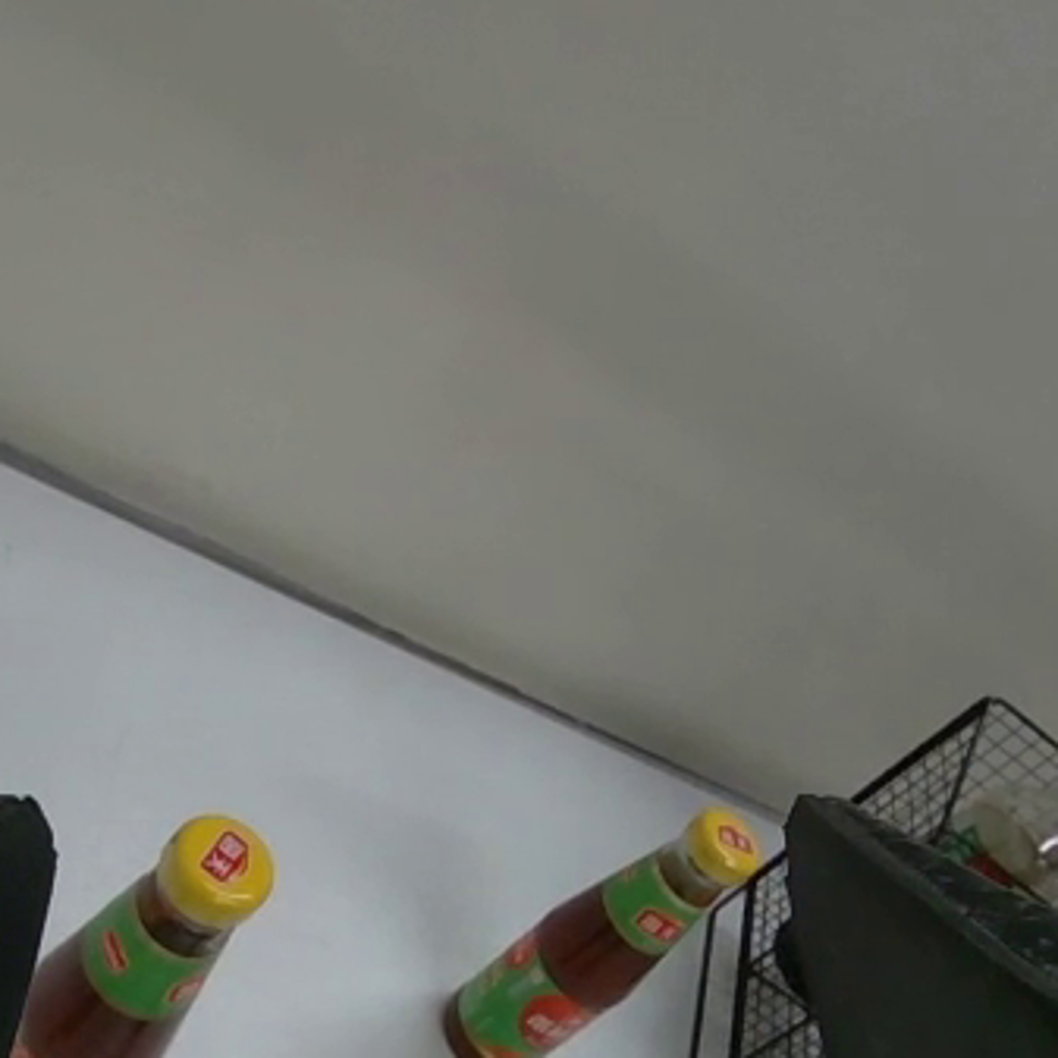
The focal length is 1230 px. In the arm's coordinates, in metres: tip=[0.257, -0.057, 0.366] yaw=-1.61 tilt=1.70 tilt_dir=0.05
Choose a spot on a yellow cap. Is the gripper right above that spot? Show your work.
Yellow cap: pixel (215, 871)
Where the gripper would land: below the picture
Offset right in the picture ≈ 0.032 m
Offset up in the picture ≈ 0.123 m
Picture right, in the arm's axes = (cos(yaw), sin(yaw)) = (cos(-1.61), sin(-1.61)) = (-0.039, -0.999)
Picture up, in the arm's axes = (-sin(yaw), cos(yaw)) = (0.999, -0.039)
Move = offset right × picture right + offset up × picture up = 0.032 × (-0.039, -0.999) + 0.123 × (0.999, -0.039) = (0.122, -0.037) m
Target = tip + move = (0.257, -0.057) + (0.122, -0.037) = (0.379, -0.094) m
Length of the move = √(0.122² + (-0.037)²) = 0.127 m
Lined up (within 0.02 m)? 0.127 ≥ 0.02, so no
